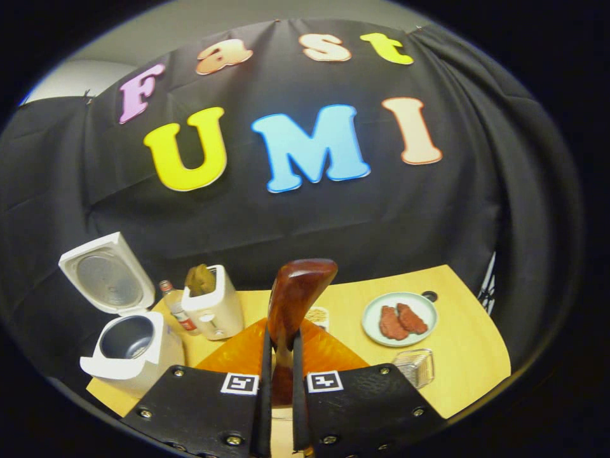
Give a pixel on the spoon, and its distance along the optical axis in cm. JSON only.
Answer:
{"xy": [296, 299], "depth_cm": 8.5}

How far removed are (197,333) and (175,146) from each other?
704mm

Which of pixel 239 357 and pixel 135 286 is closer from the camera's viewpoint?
pixel 239 357

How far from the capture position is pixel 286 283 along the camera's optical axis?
0.08 meters

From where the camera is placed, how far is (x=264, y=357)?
8.0 cm

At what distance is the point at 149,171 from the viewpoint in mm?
559

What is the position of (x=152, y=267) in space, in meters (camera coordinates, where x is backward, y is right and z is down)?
(-0.688, -0.655, 0.189)

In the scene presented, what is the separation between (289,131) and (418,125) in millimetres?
478

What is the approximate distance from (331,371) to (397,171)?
710mm

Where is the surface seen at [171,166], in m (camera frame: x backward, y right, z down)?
(-0.570, -0.457, -0.253)

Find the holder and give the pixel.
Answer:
(413, 367)

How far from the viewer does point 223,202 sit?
2.110 ft

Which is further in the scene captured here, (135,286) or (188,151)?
(188,151)

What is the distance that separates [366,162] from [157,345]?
0.82 metres

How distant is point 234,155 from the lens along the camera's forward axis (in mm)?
593

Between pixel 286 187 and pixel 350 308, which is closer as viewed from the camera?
pixel 350 308

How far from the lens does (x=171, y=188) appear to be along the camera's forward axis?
597 millimetres

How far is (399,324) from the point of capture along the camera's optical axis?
1.361 ft

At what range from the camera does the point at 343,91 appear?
0.54 meters
